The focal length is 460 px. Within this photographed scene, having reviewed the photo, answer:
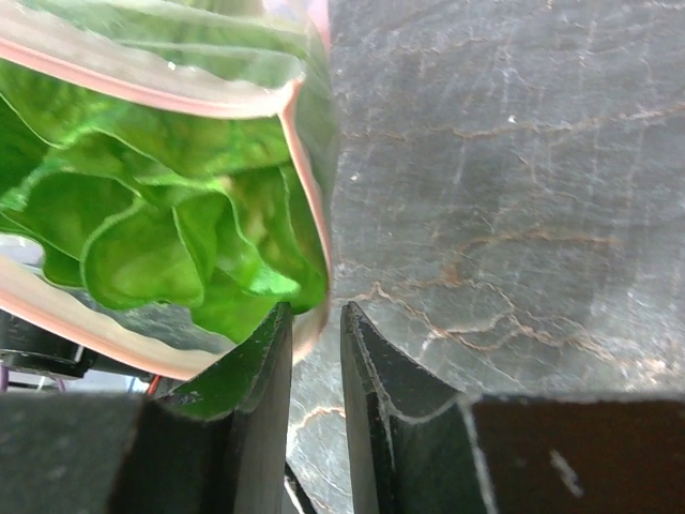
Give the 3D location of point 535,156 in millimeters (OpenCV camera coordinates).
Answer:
(82, -42, 200)

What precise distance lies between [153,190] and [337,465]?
164 millimetres

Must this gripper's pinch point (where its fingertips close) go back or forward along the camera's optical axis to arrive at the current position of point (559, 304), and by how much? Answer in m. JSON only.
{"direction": "forward", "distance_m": 0.023}

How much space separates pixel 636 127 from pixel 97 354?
386mm

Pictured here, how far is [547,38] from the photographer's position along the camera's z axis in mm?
214

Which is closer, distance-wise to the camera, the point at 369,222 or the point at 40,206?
the point at 40,206

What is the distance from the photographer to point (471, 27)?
25.5cm

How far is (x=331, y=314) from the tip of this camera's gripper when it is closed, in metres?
0.119

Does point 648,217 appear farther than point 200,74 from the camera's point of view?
Yes

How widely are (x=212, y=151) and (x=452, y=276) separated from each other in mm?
128

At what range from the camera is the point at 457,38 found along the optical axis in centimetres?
26.1

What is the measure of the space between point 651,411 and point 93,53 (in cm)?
12.6

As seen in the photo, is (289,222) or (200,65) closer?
(200,65)

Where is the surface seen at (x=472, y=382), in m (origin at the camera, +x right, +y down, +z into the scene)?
(0.052, 0.051, 0.189)

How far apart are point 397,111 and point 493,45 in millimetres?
65

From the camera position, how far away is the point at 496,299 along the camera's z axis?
193mm

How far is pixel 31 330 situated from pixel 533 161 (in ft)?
1.101

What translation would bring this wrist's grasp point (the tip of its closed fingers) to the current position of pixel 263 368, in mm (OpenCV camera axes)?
(-7, 4, -60)

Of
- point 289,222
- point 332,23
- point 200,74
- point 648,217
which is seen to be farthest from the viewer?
point 332,23

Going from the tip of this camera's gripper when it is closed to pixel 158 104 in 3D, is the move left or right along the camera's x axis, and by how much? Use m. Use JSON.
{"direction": "left", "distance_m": 0.036}

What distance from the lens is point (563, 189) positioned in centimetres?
18.6

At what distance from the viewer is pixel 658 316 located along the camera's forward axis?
14.8 cm

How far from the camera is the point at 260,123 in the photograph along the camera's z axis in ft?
0.400

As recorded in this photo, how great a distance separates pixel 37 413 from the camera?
0.032 metres

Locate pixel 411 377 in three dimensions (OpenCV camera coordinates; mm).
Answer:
(13, 22, 86)

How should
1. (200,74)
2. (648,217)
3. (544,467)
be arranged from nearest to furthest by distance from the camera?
(544,467) < (200,74) < (648,217)

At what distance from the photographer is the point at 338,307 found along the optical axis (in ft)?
0.873
